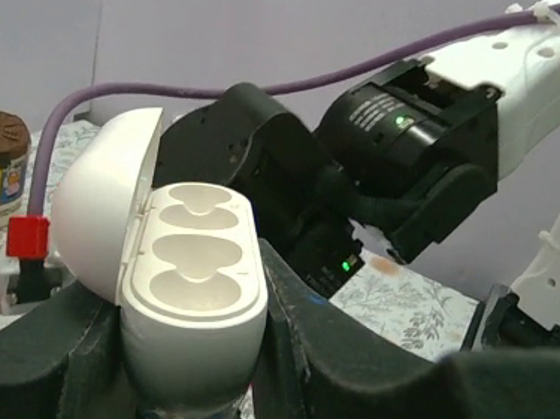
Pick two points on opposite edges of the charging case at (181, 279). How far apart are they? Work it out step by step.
Actual span ≈ 5.2 cm
Opposite edges: (98, 134), (245, 390)
Span in the image = √((245 - 98)² + (390 - 134)²) = 295 px
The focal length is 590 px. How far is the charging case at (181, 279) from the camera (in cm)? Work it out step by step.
Distance = focal length · actual span / span in the image = 590 · 5.2 / 295 = 10.4 cm
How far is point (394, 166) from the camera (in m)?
0.265
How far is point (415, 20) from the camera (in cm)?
75.6
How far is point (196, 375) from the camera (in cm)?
8.8
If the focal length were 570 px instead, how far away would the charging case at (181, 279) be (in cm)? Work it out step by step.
Distance = focal length · actual span / span in the image = 570 · 5.2 / 295 = 10.0 cm
